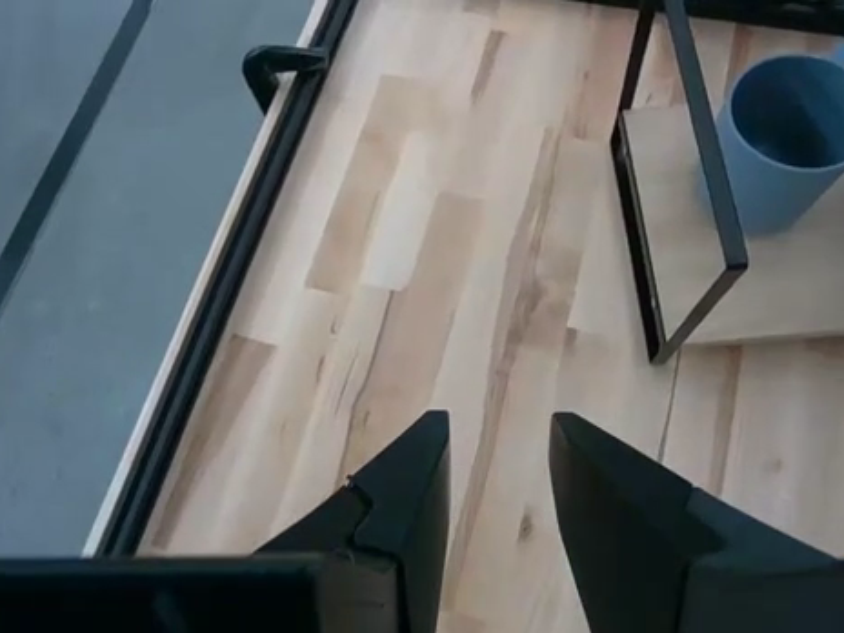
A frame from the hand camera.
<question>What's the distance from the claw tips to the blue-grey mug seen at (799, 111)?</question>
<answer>~0.398 metres</answer>
